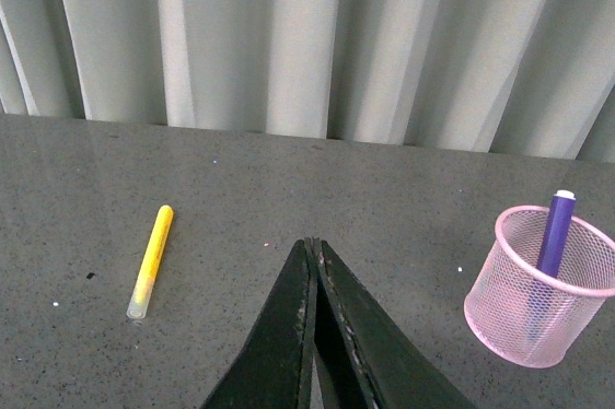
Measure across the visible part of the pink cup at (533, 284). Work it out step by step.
Actual size ≈ 12.7 cm
Endpoints: (484, 345), (584, 221)
Size in the image = √((584 - 484)² + (345 - 221)²) = 159 px
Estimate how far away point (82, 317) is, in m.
0.360
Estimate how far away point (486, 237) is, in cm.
47.0
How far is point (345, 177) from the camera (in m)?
0.555
